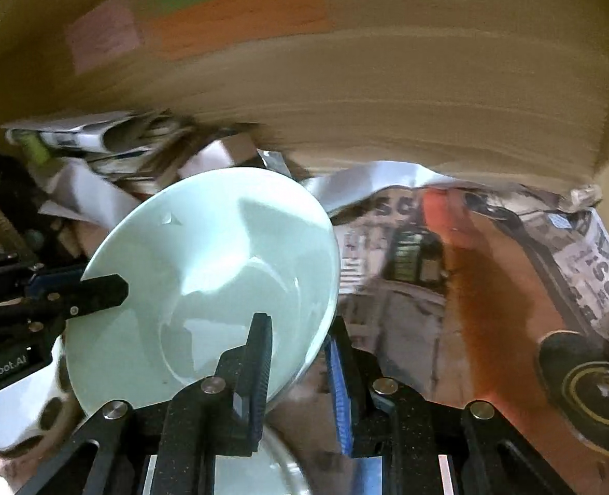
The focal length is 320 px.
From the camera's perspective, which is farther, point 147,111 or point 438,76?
point 147,111

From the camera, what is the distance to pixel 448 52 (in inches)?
9.08

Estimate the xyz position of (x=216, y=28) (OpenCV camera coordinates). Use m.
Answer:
(-0.089, -0.228, 0.267)

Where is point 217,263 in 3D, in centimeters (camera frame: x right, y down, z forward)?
(-4.7, 0.9, 16.9)

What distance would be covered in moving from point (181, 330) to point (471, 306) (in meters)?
0.22

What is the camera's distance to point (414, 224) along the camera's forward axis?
31.2cm

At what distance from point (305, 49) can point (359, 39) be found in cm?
5.4

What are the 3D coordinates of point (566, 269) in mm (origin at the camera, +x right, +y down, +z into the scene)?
(257, 21, 236)

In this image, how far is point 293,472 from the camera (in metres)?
0.14

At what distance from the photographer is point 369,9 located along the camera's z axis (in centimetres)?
22.4

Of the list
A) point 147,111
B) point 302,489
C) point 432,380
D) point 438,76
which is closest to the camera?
point 302,489

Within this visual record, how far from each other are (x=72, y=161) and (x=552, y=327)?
1.610 ft

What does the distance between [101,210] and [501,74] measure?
0.43 metres

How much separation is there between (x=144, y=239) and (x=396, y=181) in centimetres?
27.2

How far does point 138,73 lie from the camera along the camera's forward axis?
322 millimetres

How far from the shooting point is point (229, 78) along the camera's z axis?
310 mm

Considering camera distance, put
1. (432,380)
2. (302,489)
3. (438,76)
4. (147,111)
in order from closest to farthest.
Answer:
1. (302,489)
2. (432,380)
3. (438,76)
4. (147,111)

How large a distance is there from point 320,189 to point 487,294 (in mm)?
190

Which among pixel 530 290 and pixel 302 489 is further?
pixel 530 290

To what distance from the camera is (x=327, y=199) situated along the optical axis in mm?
328

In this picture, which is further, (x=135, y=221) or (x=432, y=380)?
(x=432, y=380)

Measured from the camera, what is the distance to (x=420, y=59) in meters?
0.24

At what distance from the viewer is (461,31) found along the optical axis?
8.31 inches
